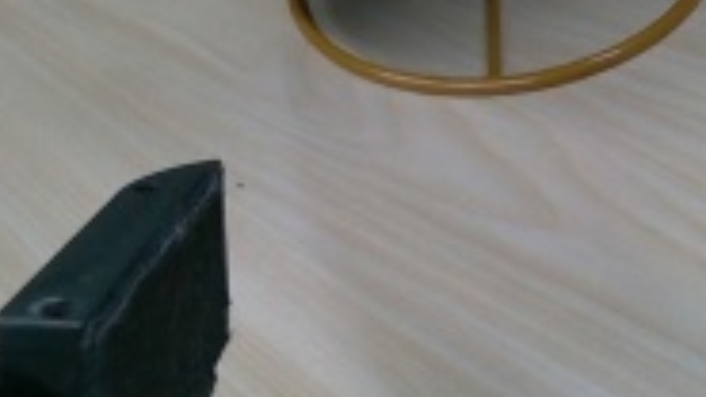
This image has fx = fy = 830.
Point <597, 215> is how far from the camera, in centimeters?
about 22.1 cm
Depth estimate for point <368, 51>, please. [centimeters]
about 28.5 cm
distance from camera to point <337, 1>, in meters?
about 0.307 m
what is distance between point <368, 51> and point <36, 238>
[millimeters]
about 122 mm
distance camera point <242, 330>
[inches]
about 8.8 in
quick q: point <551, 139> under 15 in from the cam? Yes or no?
yes
